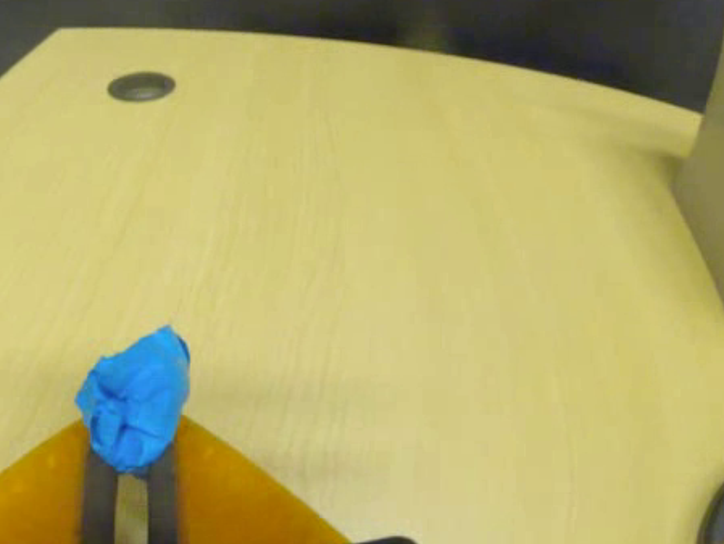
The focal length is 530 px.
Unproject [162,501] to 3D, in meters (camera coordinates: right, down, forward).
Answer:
(-0.035, 0.056, 0.094)

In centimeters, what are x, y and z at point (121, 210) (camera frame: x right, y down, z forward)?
(-13.9, -4.0, 27.5)

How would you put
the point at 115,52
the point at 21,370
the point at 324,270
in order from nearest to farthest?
1. the point at 21,370
2. the point at 324,270
3. the point at 115,52

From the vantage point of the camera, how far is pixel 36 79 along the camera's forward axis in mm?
353

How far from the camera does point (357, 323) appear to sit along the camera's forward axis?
0.864ft

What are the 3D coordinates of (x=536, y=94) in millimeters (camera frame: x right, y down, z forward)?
(196, -185, 487)

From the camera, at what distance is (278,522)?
3.75 inches

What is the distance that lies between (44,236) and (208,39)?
310 millimetres

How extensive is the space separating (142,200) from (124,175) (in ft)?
0.099

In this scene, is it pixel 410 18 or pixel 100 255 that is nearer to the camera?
pixel 100 255

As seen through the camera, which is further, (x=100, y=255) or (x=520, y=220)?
(x=520, y=220)

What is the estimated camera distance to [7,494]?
8.1 cm

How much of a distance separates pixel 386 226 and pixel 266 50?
0.258 m

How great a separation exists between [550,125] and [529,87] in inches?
2.86

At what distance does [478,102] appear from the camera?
44.6 centimetres

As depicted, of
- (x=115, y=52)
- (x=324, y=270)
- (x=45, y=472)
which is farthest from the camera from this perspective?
(x=115, y=52)

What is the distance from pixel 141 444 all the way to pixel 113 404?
0.046 feet

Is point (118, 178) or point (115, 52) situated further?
point (115, 52)

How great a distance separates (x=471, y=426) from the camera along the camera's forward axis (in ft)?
0.787

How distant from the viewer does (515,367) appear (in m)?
0.270

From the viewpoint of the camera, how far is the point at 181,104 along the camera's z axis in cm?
35.7

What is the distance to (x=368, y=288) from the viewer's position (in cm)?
27.9

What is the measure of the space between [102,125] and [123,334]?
0.661ft
